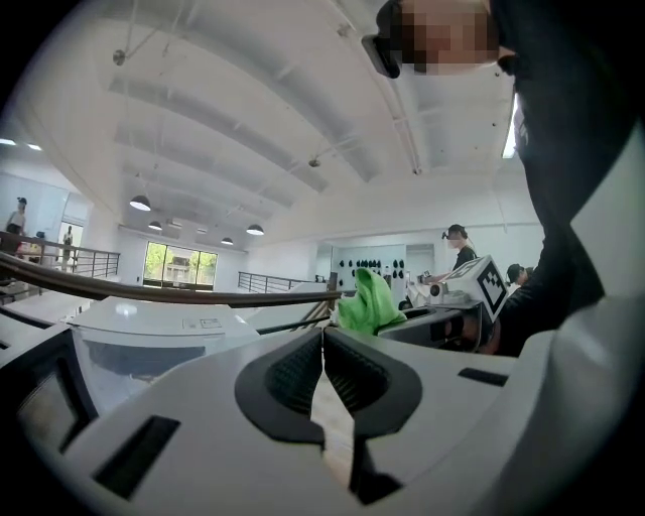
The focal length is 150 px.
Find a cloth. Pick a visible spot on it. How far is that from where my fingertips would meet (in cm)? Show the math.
Where the fingertips would meet: pixel (332, 325), depth: about 11.0 cm
Cloth: pixel (364, 312), depth: about 15.6 cm
Ahead = object depth - fingertip depth = 15.6 - 11.0 = 4.6 cm
Right of the fingertips: about 3.8 cm
Down from the fingertips: about 0.8 cm
Total distance = sqrt(ahead^2 + right^2 + down^2) = sqrt(4.6^2 + 3.8^2 + 0.8^2) = 6.0 cm
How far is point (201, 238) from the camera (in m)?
5.143
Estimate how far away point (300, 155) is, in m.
3.010
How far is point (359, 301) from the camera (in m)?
0.158
